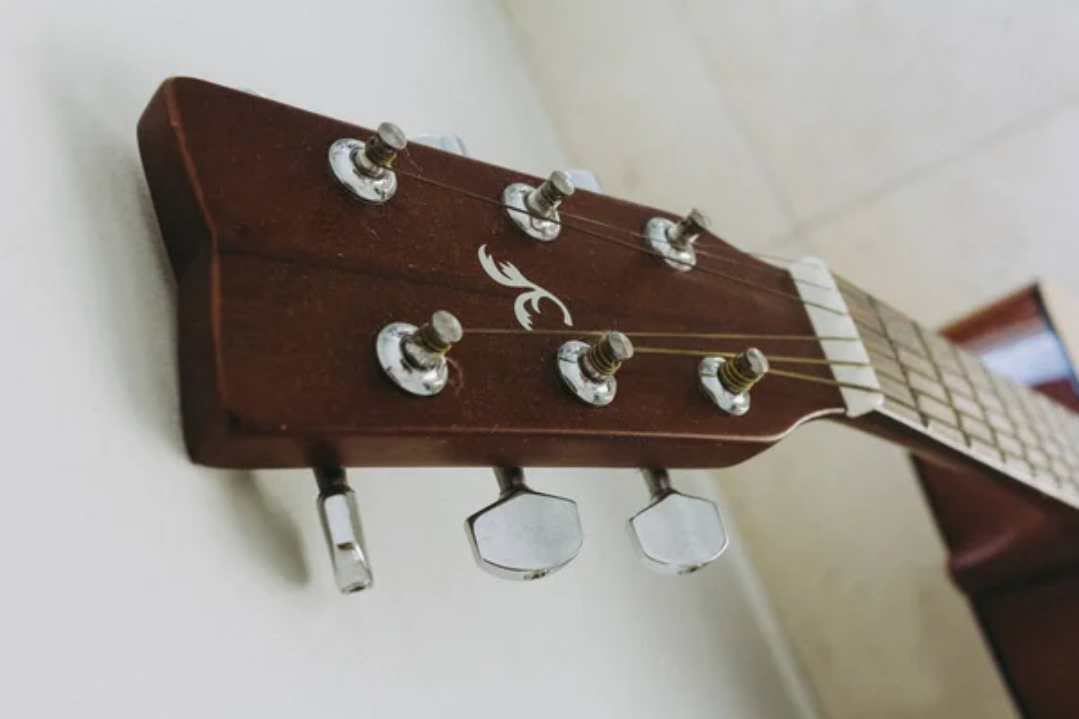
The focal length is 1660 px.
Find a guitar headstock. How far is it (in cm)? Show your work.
Position in the image: (468, 263)
Opposite edges: (166, 241), (840, 398)
Size in pixels = sqrt((840 - 166)^2 + (398 - 241)^2) = 692 px
Real size ≈ 16.3 cm
Depth = focal length * real size / size in pixels = 1660 * 16.3 / 692 = 39.1 cm
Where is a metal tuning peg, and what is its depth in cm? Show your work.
Position in the image: (342, 531)
Opposite edges: (328, 468), (355, 592)
Size in pixels = sqrt((355 - 328)^2 + (592 - 468)^2) = 127 px
Real size ≈ 2.9 cm
Depth = focal length * real size / size in pixels = 1660 * 2.9 / 127 = 37.9 cm
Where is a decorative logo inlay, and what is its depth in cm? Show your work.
Position in the image: (520, 283)
Opposite edges: (479, 252), (572, 326)
Size in pixels = sqrt((572 - 479)^2 + (326 - 252)^2) = 119 px
Real size ≈ 3.0 cm
Depth = focal length * real size / size in pixels = 1660 * 3.0 / 119 = 41.8 cm
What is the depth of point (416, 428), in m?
0.370
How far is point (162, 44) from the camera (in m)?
0.427
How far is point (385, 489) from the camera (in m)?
0.450
